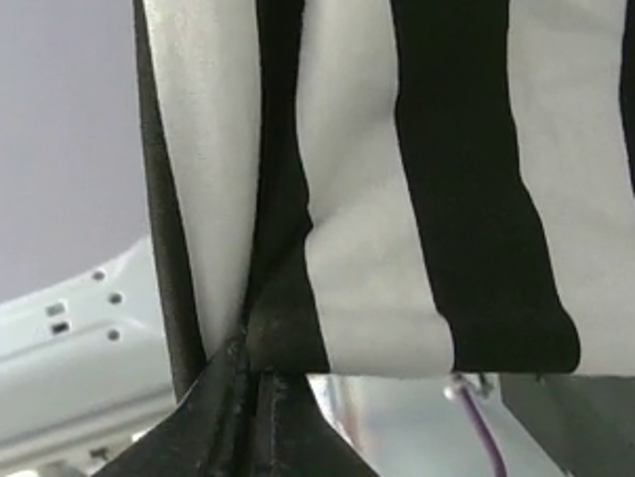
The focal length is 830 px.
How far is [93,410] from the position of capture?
38.5cm

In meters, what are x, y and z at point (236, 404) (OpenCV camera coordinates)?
(-0.011, 0.022, 0.107)

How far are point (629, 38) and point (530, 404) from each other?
287 millimetres

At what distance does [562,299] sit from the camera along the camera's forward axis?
152mm

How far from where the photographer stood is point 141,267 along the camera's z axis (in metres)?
0.405

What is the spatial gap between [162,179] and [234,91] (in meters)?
0.018

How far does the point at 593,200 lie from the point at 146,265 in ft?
0.919

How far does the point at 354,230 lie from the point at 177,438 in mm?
64

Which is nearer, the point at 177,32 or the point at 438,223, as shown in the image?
the point at 177,32

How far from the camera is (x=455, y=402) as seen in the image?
52.4 centimetres

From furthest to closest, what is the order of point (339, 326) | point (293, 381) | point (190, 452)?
point (339, 326)
point (293, 381)
point (190, 452)

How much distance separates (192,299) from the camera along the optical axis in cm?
13.7

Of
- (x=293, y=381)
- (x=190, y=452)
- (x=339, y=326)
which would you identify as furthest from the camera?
(x=339, y=326)

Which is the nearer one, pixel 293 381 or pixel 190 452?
pixel 190 452

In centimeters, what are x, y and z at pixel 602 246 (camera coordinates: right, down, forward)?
(5.4, 0.2, 15.9)

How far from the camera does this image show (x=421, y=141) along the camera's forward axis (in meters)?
0.158

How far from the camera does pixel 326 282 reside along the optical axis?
0.470 feet

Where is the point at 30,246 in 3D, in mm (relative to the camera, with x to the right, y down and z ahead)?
(-245, 7, 697)

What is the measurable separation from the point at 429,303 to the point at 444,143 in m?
0.033

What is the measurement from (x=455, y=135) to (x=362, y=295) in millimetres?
39

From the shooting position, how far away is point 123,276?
40.3cm

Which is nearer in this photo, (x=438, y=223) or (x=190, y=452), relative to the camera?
(x=190, y=452)

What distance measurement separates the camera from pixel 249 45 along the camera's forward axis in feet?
0.437
